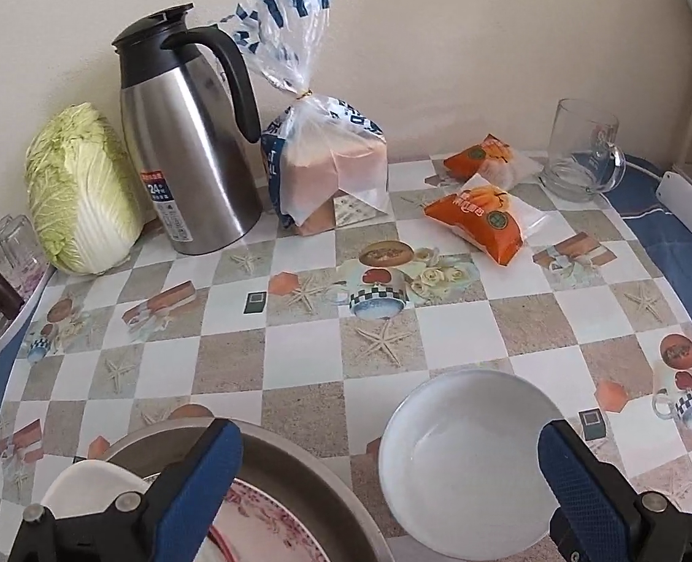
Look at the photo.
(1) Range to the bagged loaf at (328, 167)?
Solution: 0.34 meters
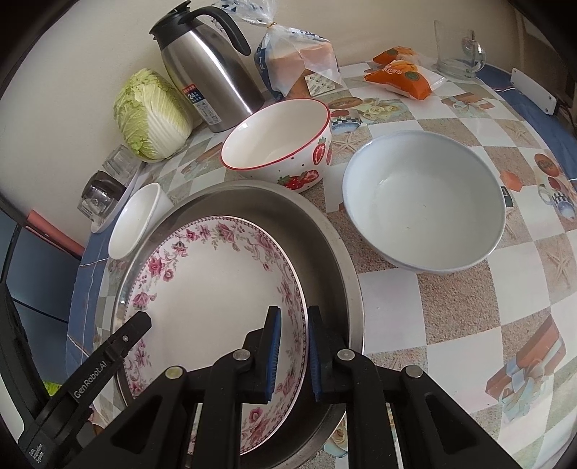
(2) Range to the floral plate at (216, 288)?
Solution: 0.17 meters
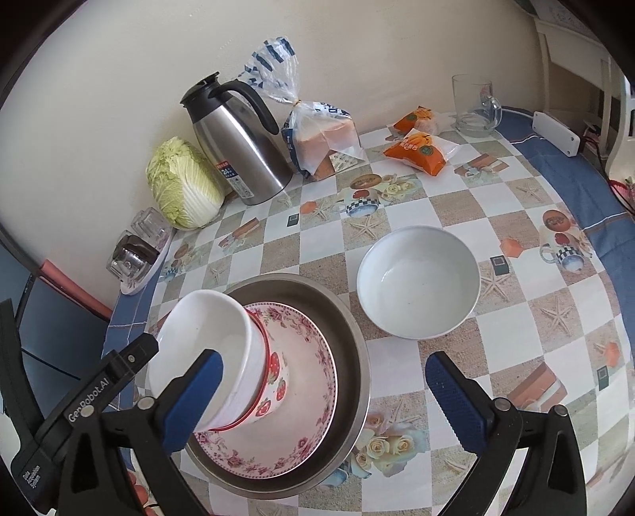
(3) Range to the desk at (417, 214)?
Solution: 0.31 meters
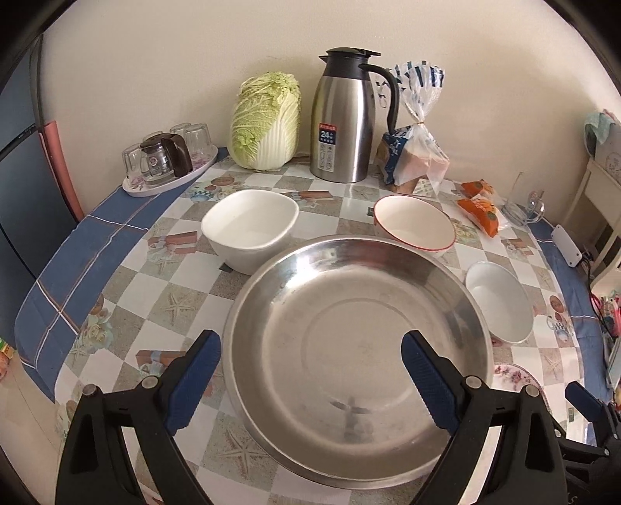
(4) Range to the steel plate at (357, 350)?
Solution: 0.20 meters
